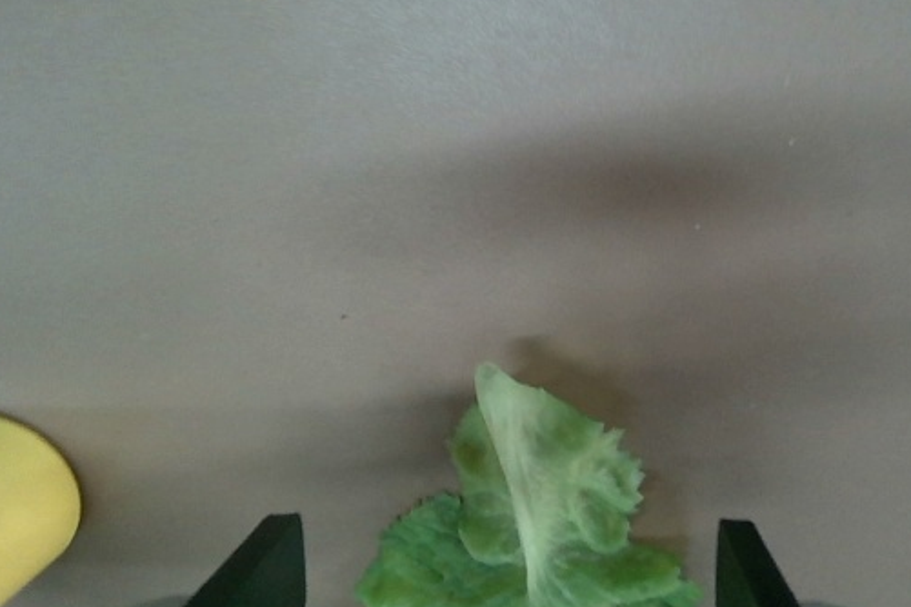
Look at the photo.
Q1. In 3D, how far are the fingertips from the green lettuce leaf seen at (511, 600) (mm)?
A1. About 88 millimeters.

